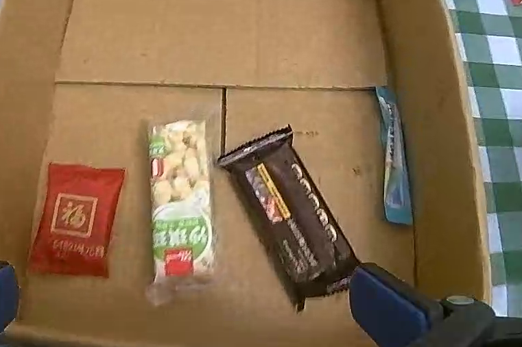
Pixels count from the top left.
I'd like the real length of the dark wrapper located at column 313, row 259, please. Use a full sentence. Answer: Measured end to end, the dark wrapper located at column 313, row 259 is approximately 11.3 cm.
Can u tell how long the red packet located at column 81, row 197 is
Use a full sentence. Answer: The estimate for the length of the red packet located at column 81, row 197 is 7.6 cm.
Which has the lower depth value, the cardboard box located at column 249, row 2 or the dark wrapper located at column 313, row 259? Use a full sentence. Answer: From the camera's viewpoint, the closer of the cardboard box located at column 249, row 2 and the dark wrapper located at column 313, row 259 is the dark wrapper.
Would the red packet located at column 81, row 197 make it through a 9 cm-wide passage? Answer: yes
